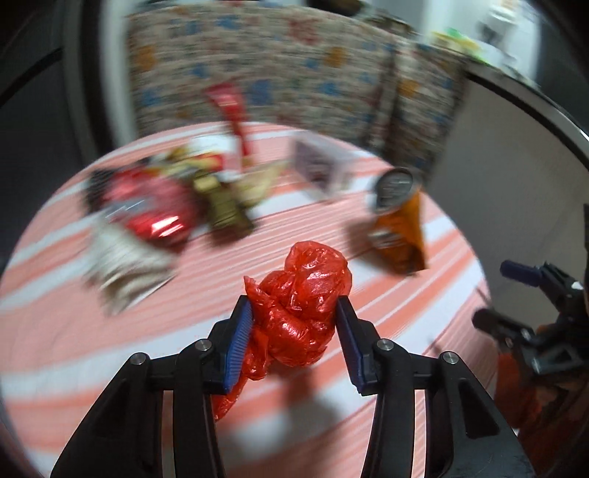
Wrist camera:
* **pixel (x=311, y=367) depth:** 0.14 metres
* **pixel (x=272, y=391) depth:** 0.13 metres
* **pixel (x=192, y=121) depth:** 0.61 metres
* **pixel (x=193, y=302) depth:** 0.16 metres
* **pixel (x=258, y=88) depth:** 0.62 metres
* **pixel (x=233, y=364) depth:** 0.07 metres
